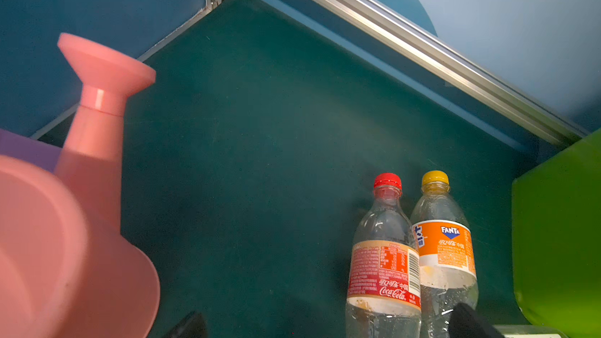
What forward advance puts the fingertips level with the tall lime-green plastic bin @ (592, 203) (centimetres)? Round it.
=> 17 centimetres.
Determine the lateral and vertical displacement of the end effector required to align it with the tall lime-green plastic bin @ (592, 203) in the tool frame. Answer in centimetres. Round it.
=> 31 centimetres to the right, 6 centimetres down.
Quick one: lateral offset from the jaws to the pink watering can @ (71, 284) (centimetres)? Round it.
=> 9 centimetres to the left.
